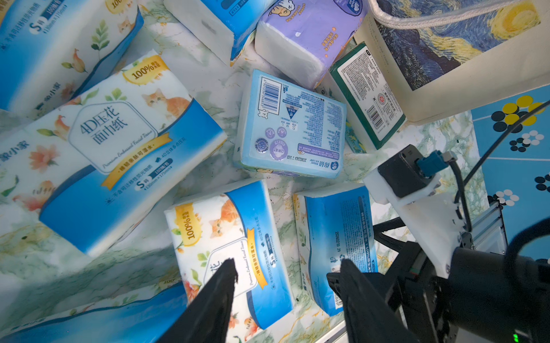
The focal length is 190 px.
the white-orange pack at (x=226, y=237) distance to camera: 7 in.
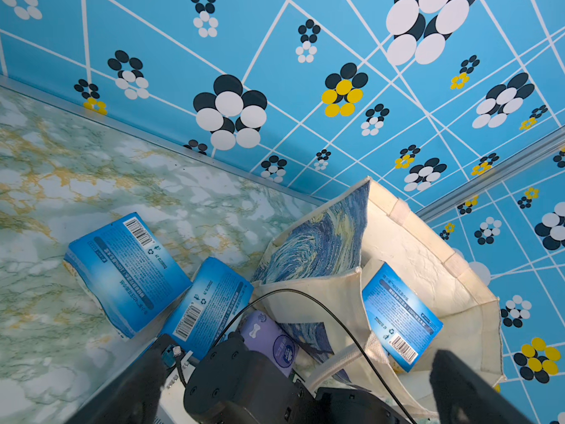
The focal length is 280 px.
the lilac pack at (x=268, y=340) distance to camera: 18 in.
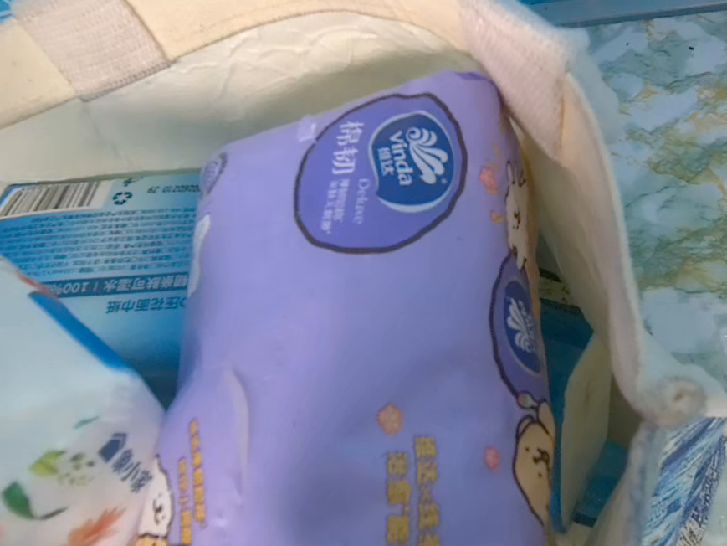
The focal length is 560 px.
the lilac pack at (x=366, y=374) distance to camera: 5 in.
